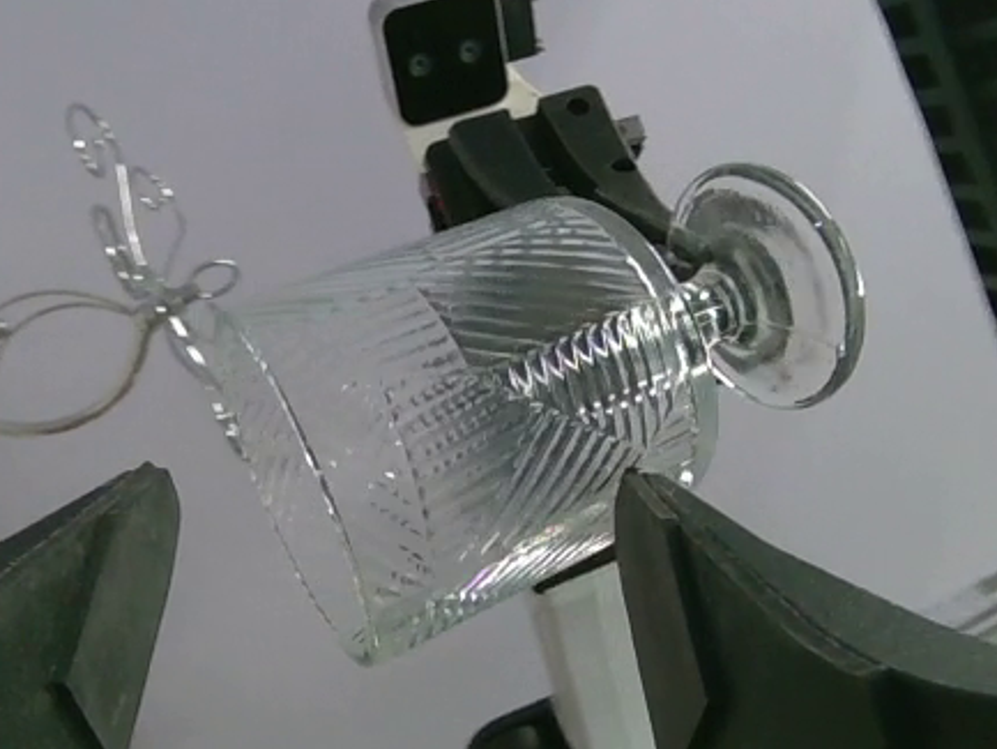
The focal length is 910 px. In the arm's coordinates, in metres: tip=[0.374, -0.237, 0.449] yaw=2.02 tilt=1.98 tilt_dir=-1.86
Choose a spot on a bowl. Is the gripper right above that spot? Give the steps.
Bowl: pixel (473, 439)
Spot straight below the gripper: (392, 491)
Offset right in the image ≈ -0.002 m
Offset up in the image ≈ -0.016 m, after correcting for the viewing angle (in raw pixels, the point is above the landing spot)
Image right, in the arm's axes = (cos(yaw), sin(yaw)) = (cos(2.02), sin(2.02)) = (-0.434, 0.901)
Image up, in the arm's axes = (-sin(yaw), cos(yaw)) = (-0.901, -0.434)
Move = offset right * image right + offset up * image up = -0.002 * (-0.434, 0.901) + (-0.016) * (-0.901, -0.434) = (0.015, 0.005) m
Target = tip + move = (0.374, -0.237) + (0.015, 0.005) = (0.389, -0.232) m
Length of the move = sqrt(0.015^2 + 0.005^2) = 0.016 m
Lined up (within 0.02 m)? 0.016 < 0.02, so yes
